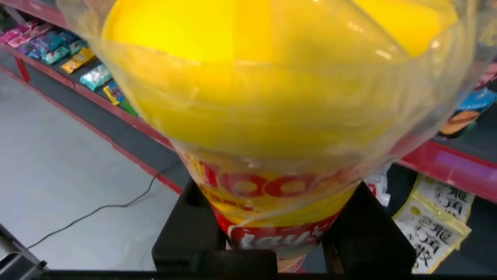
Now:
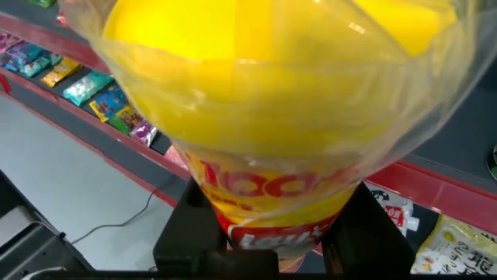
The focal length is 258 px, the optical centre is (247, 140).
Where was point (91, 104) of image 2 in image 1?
[104, 89]
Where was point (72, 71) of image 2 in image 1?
[89, 60]
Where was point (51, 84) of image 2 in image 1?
[69, 71]
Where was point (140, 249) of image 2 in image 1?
[142, 231]
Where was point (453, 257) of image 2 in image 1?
[416, 228]
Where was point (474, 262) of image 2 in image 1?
[435, 232]
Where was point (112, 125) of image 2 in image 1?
[122, 108]
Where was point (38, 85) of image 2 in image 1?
[58, 71]
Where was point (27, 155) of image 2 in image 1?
[41, 139]
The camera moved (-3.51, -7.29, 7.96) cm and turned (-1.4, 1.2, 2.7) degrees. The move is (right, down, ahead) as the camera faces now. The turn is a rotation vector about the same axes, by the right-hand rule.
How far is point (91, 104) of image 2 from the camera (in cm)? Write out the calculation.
In image 1: (104, 89)
Lens distortion: small
Corrected for the turn = (104, 89) rotated by (1.4, -1.2, -2.7) degrees = (94, 89)
Disparity in y = 89 - 104 = -15 px
Pixels from centre = 89 - 140 = -51 px
Depth = (focal length * move down - pixels from centre * move ahead) / disparity = (258 * (-7.29) - (-51) * 7.96) / (-15) = (-1880.82 - (-405.96)) / (-15) = -1474.86 / (-15) = 98.3 cm
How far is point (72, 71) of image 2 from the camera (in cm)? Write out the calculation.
In image 1: (89, 60)
Lens distortion: small
Corrected for the turn = (89, 60) rotated by (1.4, -1.2, -2.7) degrees = (76, 60)
Disparity in y = 60 - 71 = -11 px
Pixels from centre = 60 - 140 = -80 px
Depth = (focal length * move down - pixels from centre * move ahead) / disparity = (258 * (-7.29) - (-80) * 7.96) / (-11) = (-1880.82 - (-636.8)) / (-11) = -1244.02 / (-11) = 113.1 cm
